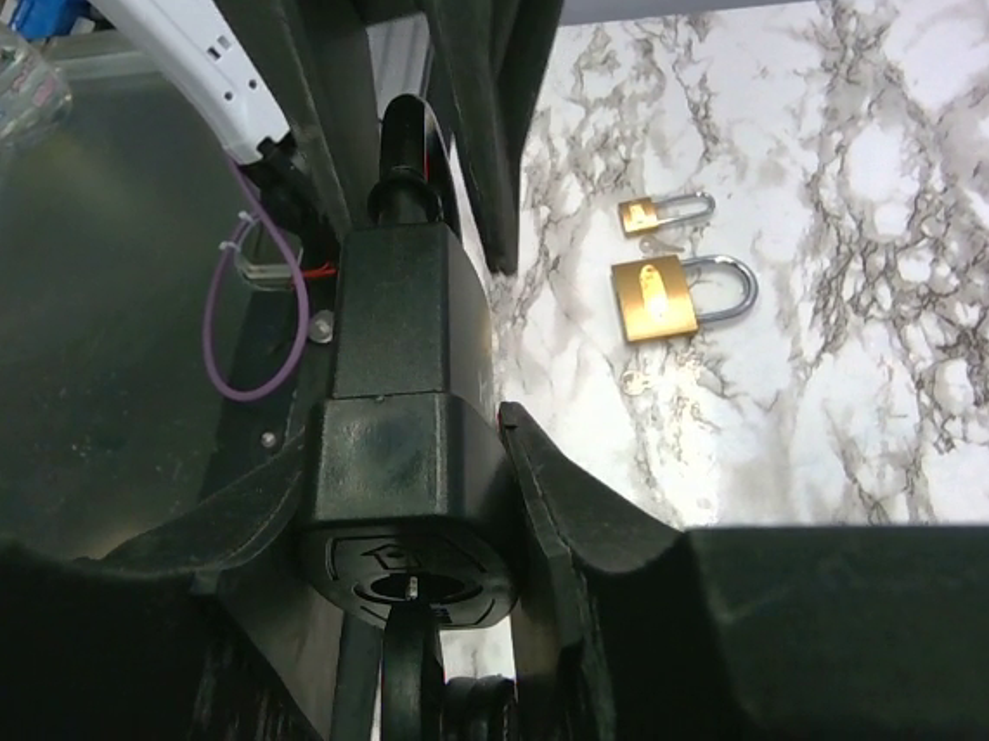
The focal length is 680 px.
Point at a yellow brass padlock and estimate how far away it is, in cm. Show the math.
Position in the image: (652, 286)
Opposite edges: (618, 303), (757, 284)
Apparent span = sqrt((757 - 618)^2 + (303 - 284)^2) = 140 px
Real span ≈ 10.3 cm
Depth = focal length * real span / apparent span = 680 * 10.3 / 140 = 50.0 cm
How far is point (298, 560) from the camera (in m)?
0.09
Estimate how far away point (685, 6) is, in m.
0.67
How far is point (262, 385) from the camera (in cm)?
55.5
